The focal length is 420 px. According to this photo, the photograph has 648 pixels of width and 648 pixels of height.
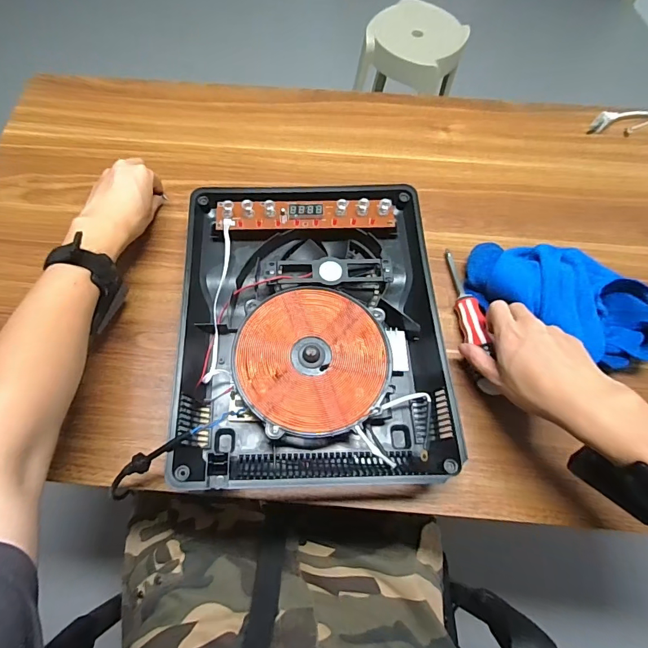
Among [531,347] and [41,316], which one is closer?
[41,316]

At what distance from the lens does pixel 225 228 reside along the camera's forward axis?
1.557ft

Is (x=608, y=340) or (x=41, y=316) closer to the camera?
(x=41, y=316)

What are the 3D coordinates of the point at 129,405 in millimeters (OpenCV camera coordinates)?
(-214, 90, 441)

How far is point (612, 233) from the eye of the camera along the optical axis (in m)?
0.597

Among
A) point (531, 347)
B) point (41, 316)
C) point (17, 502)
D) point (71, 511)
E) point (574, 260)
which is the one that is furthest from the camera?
point (71, 511)

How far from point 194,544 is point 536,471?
432 millimetres

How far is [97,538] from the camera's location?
84.4 centimetres

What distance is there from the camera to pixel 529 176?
0.617m

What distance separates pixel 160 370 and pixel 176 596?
29.6 cm

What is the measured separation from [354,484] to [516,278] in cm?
28.2

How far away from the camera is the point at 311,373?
0.419 m

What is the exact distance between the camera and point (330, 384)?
1.362ft

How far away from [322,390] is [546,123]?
21.74 inches

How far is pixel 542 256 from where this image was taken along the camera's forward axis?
0.504m

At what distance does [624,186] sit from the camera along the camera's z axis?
62.5 centimetres

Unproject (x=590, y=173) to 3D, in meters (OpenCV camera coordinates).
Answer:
(0.368, -0.210, 0.627)

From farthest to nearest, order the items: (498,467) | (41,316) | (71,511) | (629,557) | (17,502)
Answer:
(629,557) → (71,511) → (498,467) → (41,316) → (17,502)

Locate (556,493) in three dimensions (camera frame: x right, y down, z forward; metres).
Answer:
(0.231, 0.172, 0.446)

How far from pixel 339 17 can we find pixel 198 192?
225.6 cm

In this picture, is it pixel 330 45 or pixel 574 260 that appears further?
pixel 330 45

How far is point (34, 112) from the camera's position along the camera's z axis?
567 mm

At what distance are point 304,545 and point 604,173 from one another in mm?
666
